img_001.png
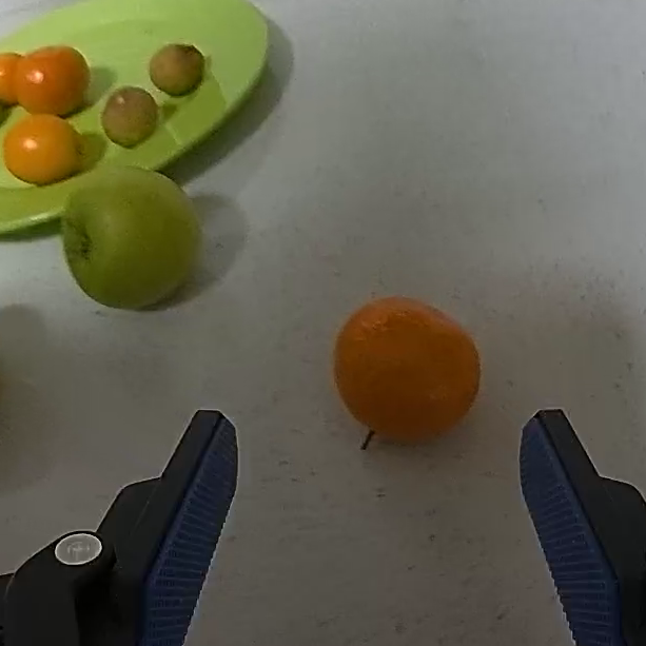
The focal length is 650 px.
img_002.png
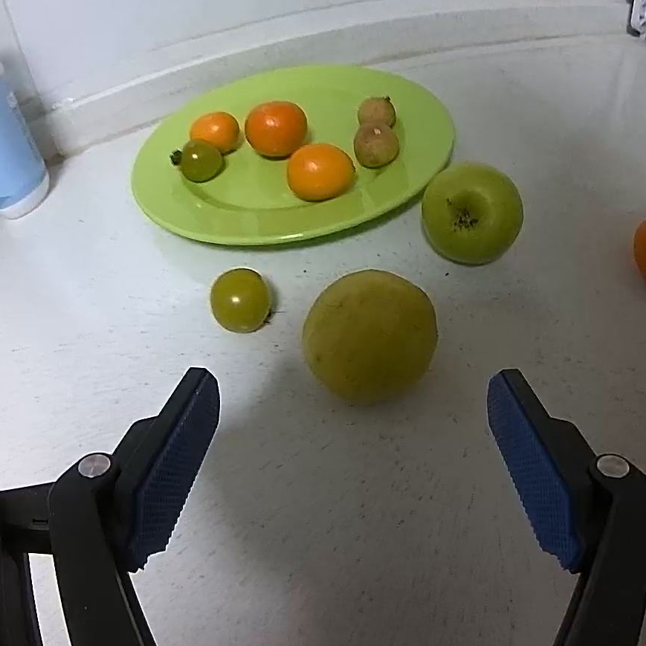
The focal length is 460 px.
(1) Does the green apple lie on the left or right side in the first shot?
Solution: left
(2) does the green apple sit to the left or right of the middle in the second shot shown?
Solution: right
